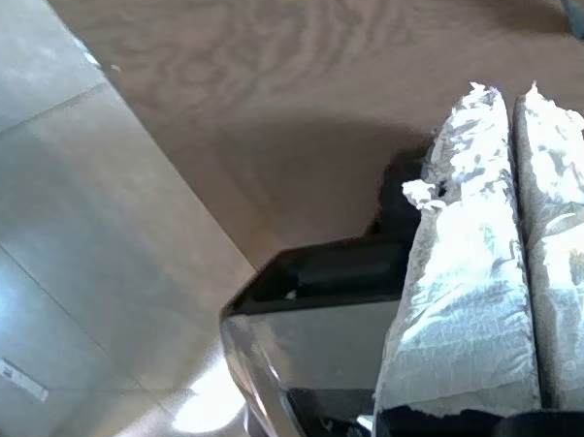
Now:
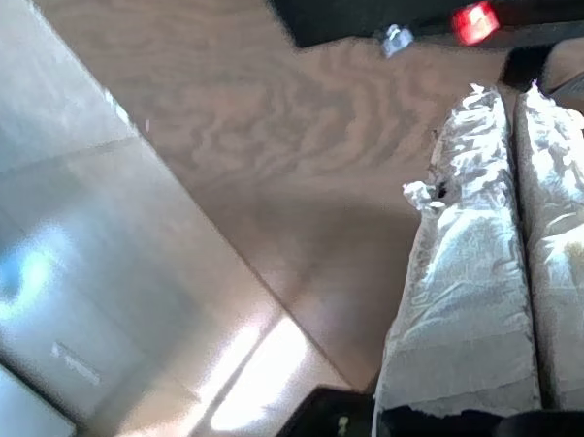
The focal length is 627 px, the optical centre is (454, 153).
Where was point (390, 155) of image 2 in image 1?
[338, 59]
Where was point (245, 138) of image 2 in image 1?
[208, 65]
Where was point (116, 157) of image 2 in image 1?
[82, 109]
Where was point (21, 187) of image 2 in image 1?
out of view
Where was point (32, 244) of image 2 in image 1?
out of view
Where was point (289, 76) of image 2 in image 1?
out of view
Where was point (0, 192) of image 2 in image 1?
out of view
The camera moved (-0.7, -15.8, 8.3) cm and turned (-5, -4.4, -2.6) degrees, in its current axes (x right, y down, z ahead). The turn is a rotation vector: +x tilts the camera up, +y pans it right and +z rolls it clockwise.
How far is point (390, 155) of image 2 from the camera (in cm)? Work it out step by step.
In image 1: (338, 59)
Lens distortion: small
With the camera's turn undone = (338, 59) rotated by (5, 4.4, 2.6) degrees = (391, -1)
Parallax in y = -1 - 155 = -156 px
Pixels from centre = -1 - 153 = -154 px
Depth = (focal length * move down - pixels from centre * move ahead) / parallax = (627 * (-15.8) - (-154) * 8.3) / (-156) = (-9906.6 - (-1278.2)) / (-156) = -8628.4 / (-156) = 55.3 cm
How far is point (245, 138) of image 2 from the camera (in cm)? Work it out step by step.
In image 1: (208, 65)
Lens distortion: small
With the camera's turn undone = (208, 65) rotated by (5, 4.4, 2.6) degrees = (264, 2)
Parallax in y = 2 - 138 = -136 px
Pixels from centre = 2 - 153 = -151 px
Depth = (focal length * move down - pixels from centre * move ahead) / parallax = (627 * (-15.8) - (-151) * 8.3) / (-136) = (-9906.6 - (-1253.3)) / (-136) = -8653.3 / (-136) = 63.6 cm
